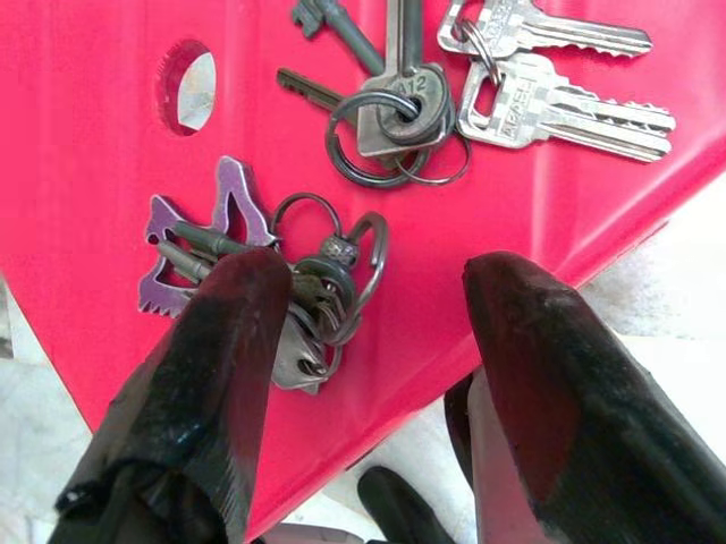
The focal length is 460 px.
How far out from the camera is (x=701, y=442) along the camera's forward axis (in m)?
0.054

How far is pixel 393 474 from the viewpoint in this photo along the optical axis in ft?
1.995

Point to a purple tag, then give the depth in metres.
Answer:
[233, 179], 0.135 metres

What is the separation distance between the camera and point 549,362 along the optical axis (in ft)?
0.207

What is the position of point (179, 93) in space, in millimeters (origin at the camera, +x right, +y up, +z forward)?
(-63, 61, 159)

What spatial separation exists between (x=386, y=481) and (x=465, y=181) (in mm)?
575

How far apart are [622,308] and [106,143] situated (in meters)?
0.542

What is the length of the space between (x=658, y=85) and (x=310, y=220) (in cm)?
8.8

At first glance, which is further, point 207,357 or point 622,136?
point 622,136

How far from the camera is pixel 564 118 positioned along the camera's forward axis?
0.330 ft

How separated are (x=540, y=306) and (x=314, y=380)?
0.069 meters

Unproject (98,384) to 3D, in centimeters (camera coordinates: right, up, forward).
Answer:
(-10.2, -4.5, 17.7)

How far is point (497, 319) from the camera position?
8.2 centimetres

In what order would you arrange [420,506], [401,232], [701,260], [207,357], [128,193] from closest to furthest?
[207,357]
[401,232]
[128,193]
[701,260]
[420,506]

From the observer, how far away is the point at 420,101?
0.102 meters

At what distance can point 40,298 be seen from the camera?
18.6 centimetres

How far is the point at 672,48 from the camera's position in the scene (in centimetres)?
9.4

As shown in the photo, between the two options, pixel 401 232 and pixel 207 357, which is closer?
pixel 207 357
